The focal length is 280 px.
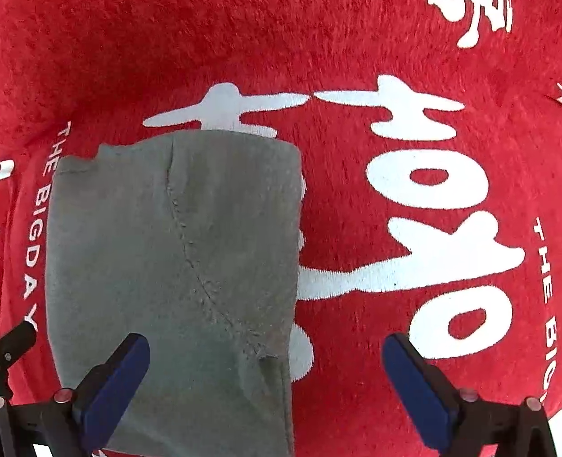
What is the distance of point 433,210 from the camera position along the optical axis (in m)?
0.209

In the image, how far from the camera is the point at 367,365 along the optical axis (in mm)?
179

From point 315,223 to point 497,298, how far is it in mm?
174

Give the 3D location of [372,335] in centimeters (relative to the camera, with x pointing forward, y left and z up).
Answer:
(18.4, -6.8, -7.6)

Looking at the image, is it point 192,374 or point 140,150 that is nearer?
point 192,374

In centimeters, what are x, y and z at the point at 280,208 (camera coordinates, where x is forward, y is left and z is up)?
(21.7, 0.1, 1.6)

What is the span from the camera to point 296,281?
19.9 centimetres

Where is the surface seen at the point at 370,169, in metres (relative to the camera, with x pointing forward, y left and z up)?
(0.222, -0.076, 0.051)

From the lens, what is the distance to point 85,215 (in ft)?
0.771

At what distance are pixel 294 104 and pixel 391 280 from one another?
7.16 inches

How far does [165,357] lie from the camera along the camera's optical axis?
7.34 inches

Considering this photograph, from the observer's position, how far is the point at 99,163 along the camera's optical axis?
25.4 centimetres

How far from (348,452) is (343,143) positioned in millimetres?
259

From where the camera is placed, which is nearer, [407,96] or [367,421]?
[367,421]

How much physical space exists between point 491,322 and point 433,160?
150 mm

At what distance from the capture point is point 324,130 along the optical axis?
0.780ft

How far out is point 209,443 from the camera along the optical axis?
0.162 meters

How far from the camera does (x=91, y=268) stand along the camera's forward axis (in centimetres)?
21.7

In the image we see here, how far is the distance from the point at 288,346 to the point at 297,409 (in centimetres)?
5.3

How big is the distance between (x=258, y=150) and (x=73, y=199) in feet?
0.692
